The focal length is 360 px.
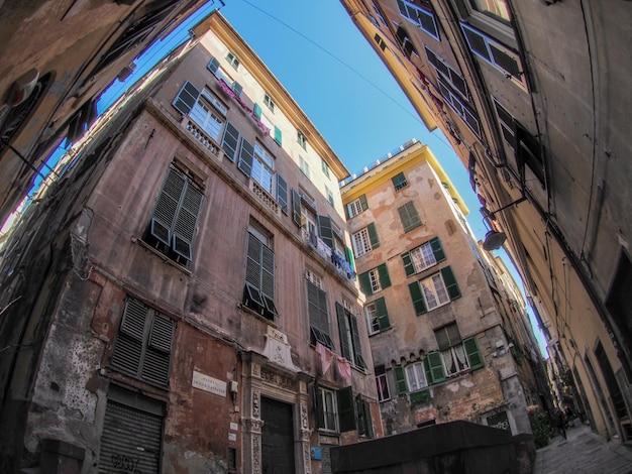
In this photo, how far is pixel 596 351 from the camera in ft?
27.2

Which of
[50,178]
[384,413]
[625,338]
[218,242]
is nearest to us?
[625,338]

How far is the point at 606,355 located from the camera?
24.7 ft

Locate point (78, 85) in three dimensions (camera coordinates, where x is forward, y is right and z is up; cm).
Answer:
(698, -461, 295)

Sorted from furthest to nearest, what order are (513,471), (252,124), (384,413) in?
(384,413) → (252,124) → (513,471)

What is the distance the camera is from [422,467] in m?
2.69

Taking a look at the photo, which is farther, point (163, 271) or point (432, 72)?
point (432, 72)

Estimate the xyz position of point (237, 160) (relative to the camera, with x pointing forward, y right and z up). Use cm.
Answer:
(1090, -237, 231)

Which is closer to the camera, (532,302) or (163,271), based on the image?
(163,271)

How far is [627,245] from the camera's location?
3801 millimetres

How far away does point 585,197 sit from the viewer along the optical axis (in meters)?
4.61

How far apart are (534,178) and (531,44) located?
140 inches

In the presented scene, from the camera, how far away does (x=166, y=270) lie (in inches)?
267

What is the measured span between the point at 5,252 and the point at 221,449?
9.00m

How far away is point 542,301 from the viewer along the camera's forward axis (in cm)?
1614

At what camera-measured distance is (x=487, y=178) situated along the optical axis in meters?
12.3

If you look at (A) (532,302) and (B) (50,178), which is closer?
(B) (50,178)

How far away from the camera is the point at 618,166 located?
331 centimetres

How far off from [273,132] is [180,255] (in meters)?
8.95

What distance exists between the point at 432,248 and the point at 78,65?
16680mm

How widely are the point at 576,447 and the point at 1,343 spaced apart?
44.7 ft

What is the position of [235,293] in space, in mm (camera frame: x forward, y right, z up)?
(8180, -1825, -1297)

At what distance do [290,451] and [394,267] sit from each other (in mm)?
13302
